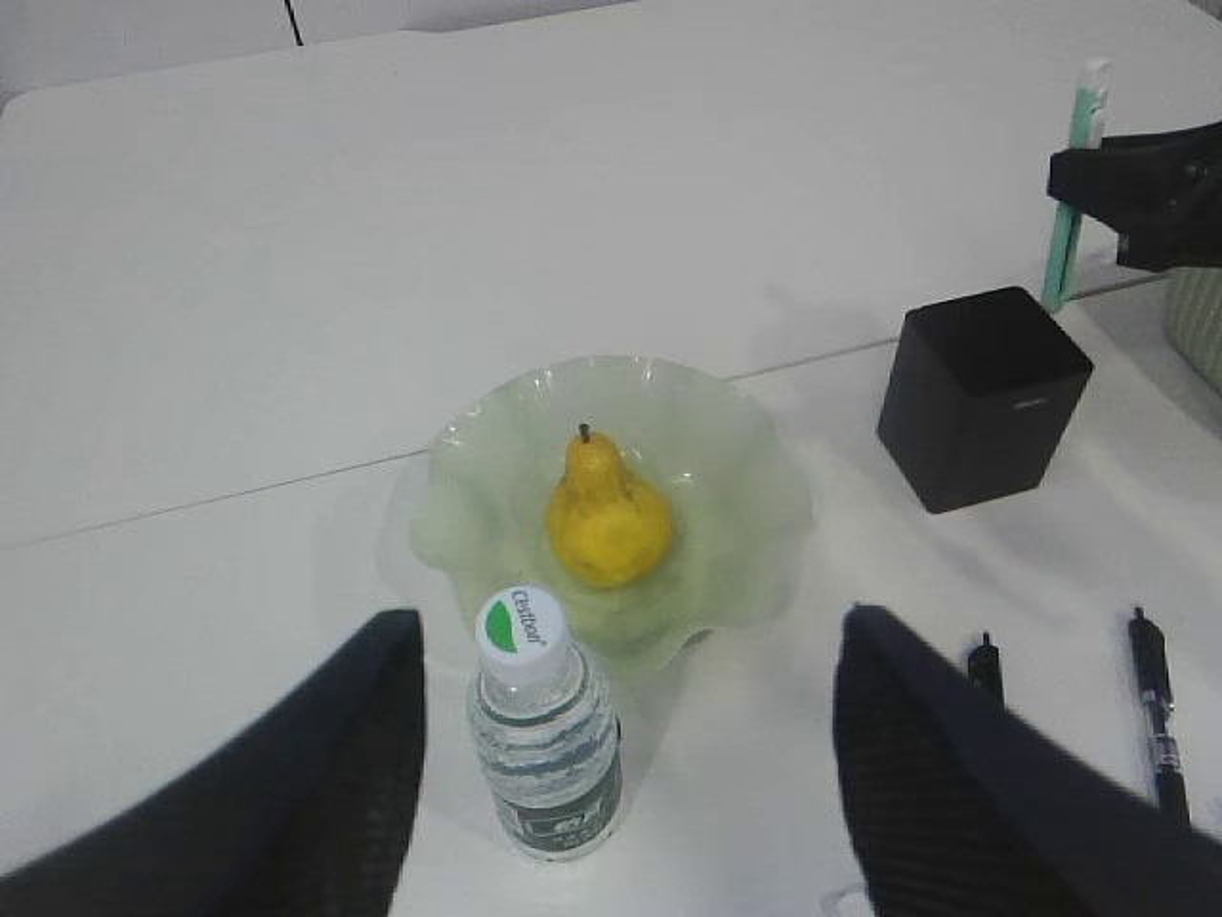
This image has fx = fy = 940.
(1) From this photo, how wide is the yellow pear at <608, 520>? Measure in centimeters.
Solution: roughly 6.8 centimeters
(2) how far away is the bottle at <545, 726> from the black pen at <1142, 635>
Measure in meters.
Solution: roughly 0.339 meters
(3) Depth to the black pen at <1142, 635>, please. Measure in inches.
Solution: roughly 19.6 inches
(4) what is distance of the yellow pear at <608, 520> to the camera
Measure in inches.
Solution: roughly 19.6 inches
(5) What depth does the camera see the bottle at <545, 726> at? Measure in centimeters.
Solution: roughly 34.5 centimeters
